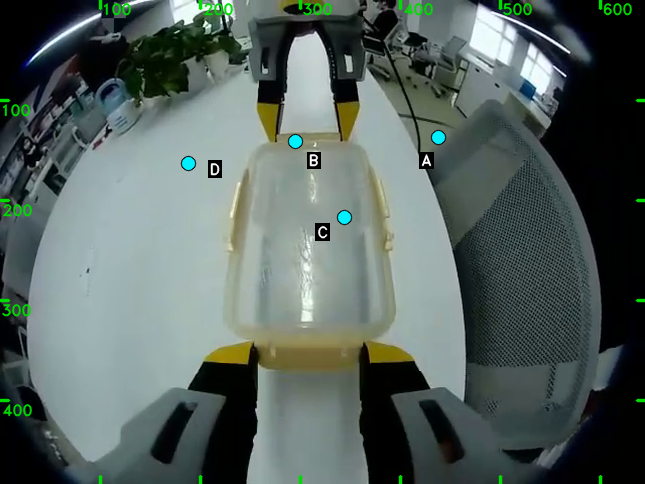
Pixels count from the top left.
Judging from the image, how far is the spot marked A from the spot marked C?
~1.961m
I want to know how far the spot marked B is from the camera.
Somewhere near 0.186m.
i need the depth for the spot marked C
It's 0.189m away.
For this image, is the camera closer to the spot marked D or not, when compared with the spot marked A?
Yes.
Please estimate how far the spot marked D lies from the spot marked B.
I get 0.241m.
